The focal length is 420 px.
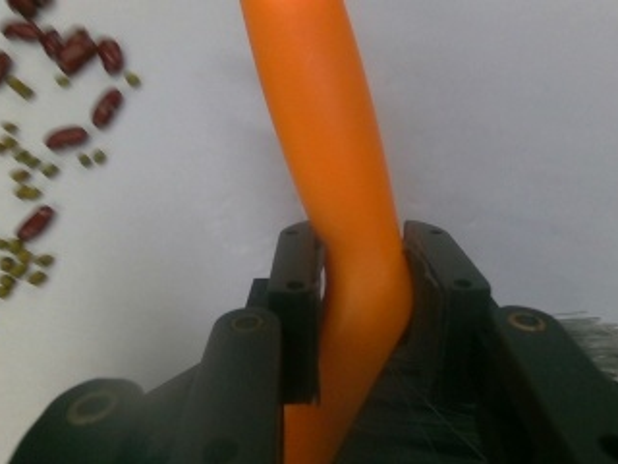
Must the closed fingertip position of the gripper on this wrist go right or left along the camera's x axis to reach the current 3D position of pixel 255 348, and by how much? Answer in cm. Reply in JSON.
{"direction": "left", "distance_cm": 2.0}

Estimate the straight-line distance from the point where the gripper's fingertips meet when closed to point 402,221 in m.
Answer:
0.03

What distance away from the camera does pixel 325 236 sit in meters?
0.09

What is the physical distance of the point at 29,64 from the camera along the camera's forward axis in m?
0.17

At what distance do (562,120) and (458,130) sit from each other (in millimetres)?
36

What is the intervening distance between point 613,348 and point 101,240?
167 millimetres

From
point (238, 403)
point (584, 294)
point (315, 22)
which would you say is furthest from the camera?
point (584, 294)

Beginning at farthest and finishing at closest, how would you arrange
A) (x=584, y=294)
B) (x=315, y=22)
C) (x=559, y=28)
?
(x=559, y=28) → (x=584, y=294) → (x=315, y=22)

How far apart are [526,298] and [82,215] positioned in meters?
0.15

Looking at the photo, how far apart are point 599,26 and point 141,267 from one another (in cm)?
18.6

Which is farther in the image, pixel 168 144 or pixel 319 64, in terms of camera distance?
pixel 168 144

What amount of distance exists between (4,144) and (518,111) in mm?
190

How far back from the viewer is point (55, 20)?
17.5 centimetres

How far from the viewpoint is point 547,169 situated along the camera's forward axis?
5.46 inches

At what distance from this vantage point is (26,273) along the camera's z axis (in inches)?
5.74

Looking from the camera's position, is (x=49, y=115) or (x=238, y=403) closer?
(x=238, y=403)

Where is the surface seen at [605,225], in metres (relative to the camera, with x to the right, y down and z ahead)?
(0.096, -0.002, 0.132)

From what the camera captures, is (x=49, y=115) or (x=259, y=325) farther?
(x=49, y=115)

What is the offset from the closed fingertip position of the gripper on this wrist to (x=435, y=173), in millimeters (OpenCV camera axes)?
(31, -26, 30)

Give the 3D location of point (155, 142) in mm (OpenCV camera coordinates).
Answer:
(-56, -33, 155)

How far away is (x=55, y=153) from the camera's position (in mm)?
158

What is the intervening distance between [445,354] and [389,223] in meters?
0.03

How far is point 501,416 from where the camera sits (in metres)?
0.06

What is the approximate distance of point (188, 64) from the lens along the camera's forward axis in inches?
6.42

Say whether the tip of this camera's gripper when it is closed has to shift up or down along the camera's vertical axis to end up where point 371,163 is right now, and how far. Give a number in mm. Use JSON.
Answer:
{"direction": "up", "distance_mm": 20}

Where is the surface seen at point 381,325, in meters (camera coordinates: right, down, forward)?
(0.015, 0.020, 0.088)

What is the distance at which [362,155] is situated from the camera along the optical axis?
0.278 ft
